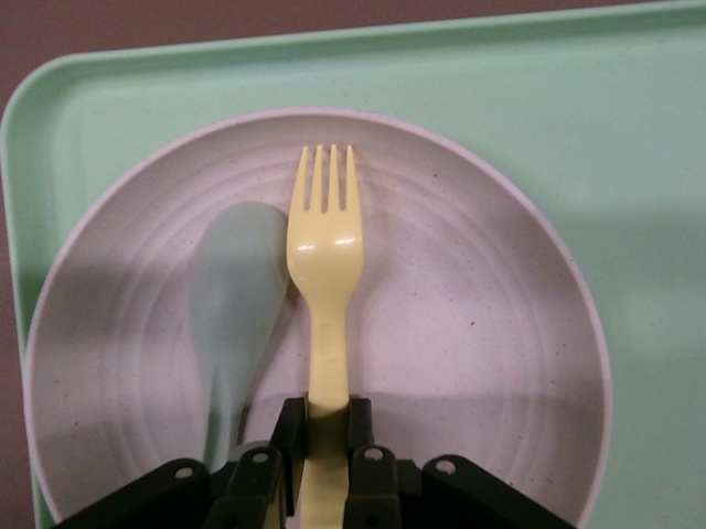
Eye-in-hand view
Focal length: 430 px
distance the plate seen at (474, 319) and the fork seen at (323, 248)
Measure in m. Somewhere around 0.061 metres.
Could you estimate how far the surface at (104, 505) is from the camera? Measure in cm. Roughly 9.7 centimetres from the viewpoint.
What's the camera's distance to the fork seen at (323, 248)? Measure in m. I'd say 0.139 metres.
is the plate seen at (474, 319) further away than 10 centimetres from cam yes
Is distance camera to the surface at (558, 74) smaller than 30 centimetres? yes
